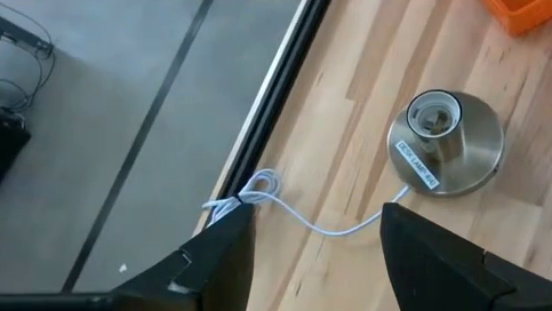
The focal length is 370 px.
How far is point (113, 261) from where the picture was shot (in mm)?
1730

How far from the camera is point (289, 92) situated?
1.455ft

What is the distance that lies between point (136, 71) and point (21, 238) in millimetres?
1161

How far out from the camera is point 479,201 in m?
0.311

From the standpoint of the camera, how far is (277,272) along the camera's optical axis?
1.258ft

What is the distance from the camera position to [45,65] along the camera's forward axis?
2.590 meters

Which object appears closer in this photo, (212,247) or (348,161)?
(212,247)

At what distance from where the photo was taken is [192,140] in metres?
1.717

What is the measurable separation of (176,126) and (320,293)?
1.556 meters

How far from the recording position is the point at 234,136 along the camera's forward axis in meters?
1.594

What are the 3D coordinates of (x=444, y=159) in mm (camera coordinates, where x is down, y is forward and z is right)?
(3, 314, 146)

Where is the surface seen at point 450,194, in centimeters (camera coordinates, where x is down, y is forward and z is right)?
(3.4, 31.5, 15.2)

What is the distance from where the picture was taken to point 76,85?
2.346m

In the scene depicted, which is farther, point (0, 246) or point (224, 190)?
point (0, 246)

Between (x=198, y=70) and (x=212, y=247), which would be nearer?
(x=212, y=247)

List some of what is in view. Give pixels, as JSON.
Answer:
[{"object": "thin white cord", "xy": [322, 231]}]

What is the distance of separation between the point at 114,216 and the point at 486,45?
181.6 centimetres

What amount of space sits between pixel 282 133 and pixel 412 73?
15.5 centimetres
